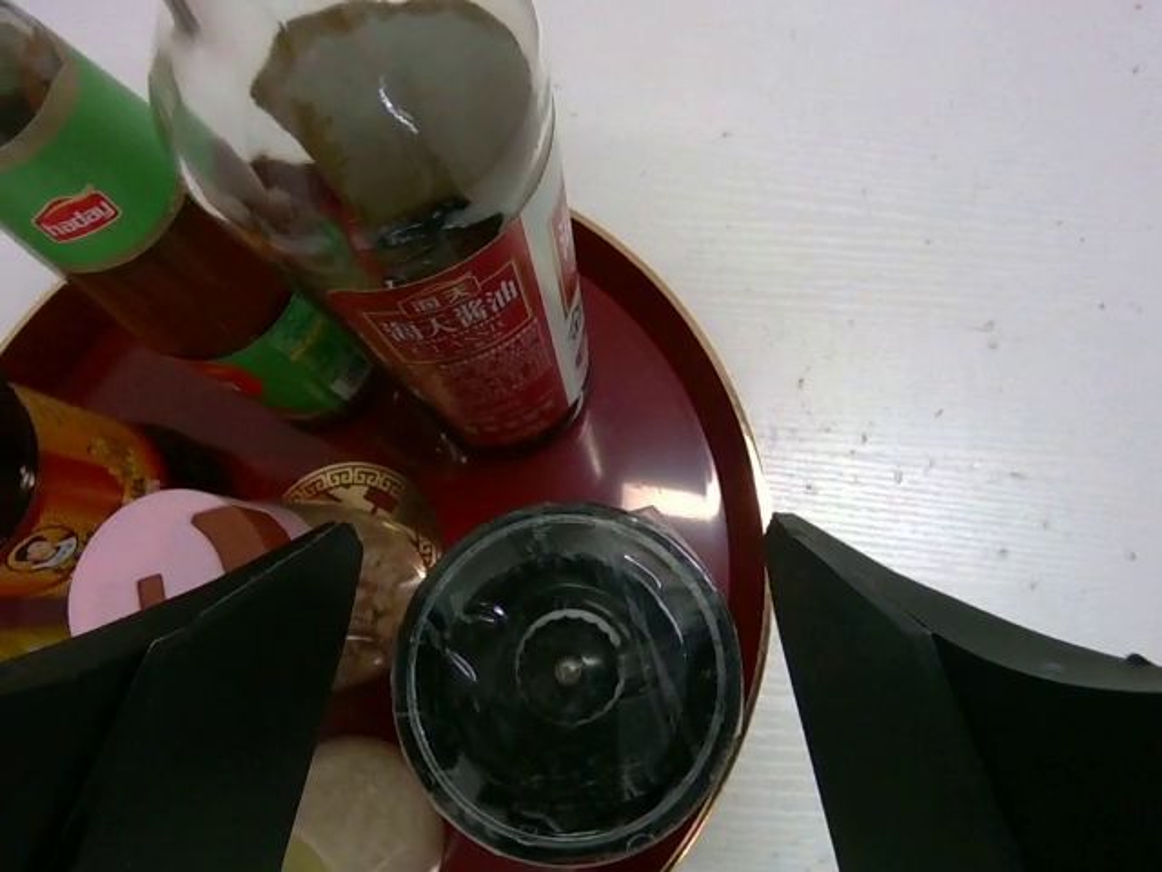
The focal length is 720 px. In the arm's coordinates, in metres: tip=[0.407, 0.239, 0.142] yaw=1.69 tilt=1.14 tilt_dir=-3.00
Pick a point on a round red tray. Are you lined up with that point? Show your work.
Round red tray: pixel (659, 436)
Where the gripper would land if lowered straight down: (560, 534)
Offset right in the picture ≈ 0.026 m
Offset up in the picture ≈ 0.051 m
Picture right, in the arm's axes = (cos(yaw), sin(yaw)) = (cos(1.69), sin(1.69)) = (-0.119, 0.993)
Picture up, in the arm's axes = (-sin(yaw), cos(yaw)) = (-0.993, -0.119)
Move = offset right × picture right + offset up × picture up = 0.026 × (-0.119, 0.993) + 0.051 × (-0.993, -0.119) = (-0.054, 0.020) m
Target = tip + move = (0.407, 0.239) + (-0.054, 0.020) = (0.353, 0.259) m
Distance to move = √((-0.054)² + 0.020²) = 0.058 m
Lined up (within 0.02 m)? 0.058 ≥ 0.02, so no
